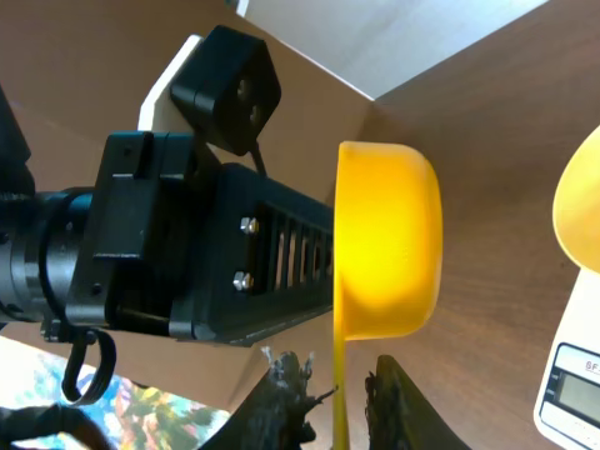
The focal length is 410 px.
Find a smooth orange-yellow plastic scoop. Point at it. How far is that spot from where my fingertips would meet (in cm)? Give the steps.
Where the fingertips would meet: at (339, 373), depth ≈ 9.5 cm
Smooth orange-yellow plastic scoop: at (386, 244), depth ≈ 10.6 cm
Ahead = object depth − fingertip depth = 10.6 − 9.5 = 1.1 cm
Right of the fingertips ≈ 1.2 cm
Down from the fingertips ≈ -3.0 cm
Distance = √(ahead² + right² + down²) = √(1.1² + 1.2² + (-3.0)²) = 3.4 cm
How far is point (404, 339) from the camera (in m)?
0.466
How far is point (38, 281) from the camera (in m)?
0.146
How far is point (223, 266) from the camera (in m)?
0.146
